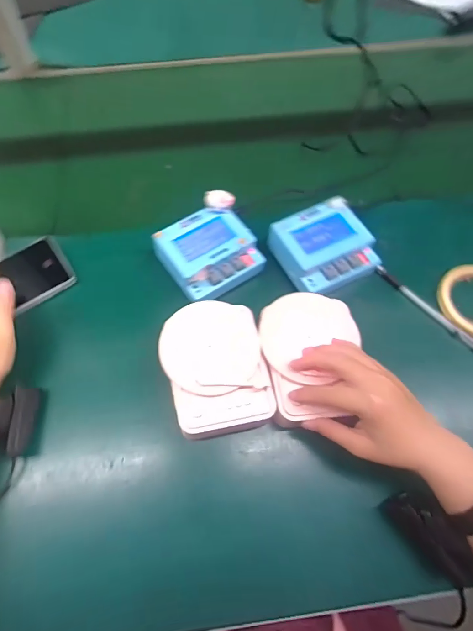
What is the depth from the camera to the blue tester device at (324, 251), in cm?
45.5
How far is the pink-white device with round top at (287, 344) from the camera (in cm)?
37.3
